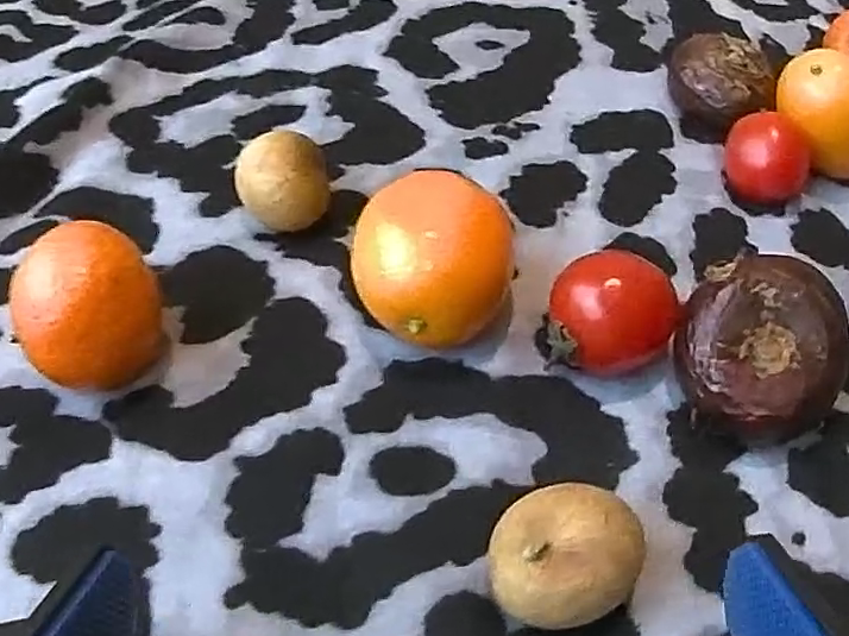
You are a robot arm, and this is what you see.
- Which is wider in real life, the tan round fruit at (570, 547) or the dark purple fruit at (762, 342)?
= dark purple fruit
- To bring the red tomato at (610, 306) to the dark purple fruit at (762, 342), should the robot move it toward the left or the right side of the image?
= right
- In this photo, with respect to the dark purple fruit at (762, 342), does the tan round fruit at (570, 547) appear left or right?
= left
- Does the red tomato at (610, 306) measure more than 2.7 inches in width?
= No
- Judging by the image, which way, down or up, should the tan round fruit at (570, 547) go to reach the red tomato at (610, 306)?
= up
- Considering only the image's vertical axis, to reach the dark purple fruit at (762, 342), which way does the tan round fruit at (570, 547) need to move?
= up
